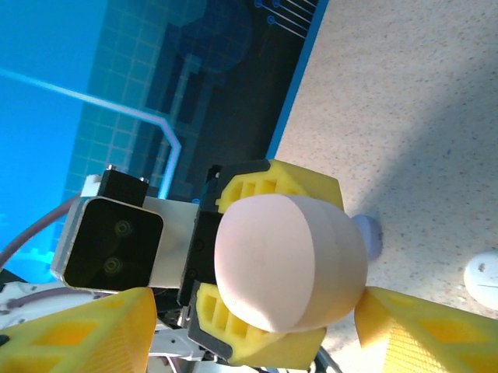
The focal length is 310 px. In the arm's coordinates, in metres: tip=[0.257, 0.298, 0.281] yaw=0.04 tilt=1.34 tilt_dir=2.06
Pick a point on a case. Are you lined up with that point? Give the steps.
Case: pixel (288, 264)
Where the gripper would land, going straight down: (254, 302)
Error right in the image ~ 0.020 m
Error up in the image ~ 0.005 m
Image right, in the arm's axes = (cos(yaw), sin(yaw)) = (cos(0.04), sin(0.04)) = (0.999, 0.040)
Image up, in the arm's axes = (-sin(yaw), cos(yaw)) = (-0.040, 0.999)
Move = error right * image right + error up * image up = 0.020 * (0.999, 0.040) + 0.005 * (-0.040, 0.999) = (0.020, 0.006) m
New position = tip + move = (0.257, 0.298) + (0.020, 0.006) = (0.277, 0.304) m
Length of the move = sqrt(0.020**2 + 0.006**2) = 0.021 m
Lined up (within 0.02 m)? 0.021 >= 0.02, so no
